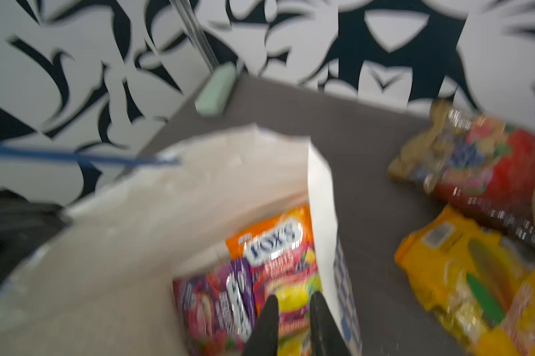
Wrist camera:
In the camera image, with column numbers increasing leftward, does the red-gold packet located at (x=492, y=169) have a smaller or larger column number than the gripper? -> smaller
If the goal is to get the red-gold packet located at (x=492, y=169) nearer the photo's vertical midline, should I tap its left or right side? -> right
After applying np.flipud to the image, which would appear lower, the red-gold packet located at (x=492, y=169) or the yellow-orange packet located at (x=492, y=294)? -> the red-gold packet
